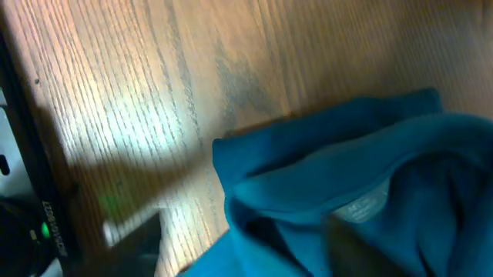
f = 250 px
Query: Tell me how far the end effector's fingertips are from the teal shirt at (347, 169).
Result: About 9.6 cm.
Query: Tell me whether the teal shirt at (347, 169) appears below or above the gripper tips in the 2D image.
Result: Above.
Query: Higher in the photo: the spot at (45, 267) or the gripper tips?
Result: The gripper tips.
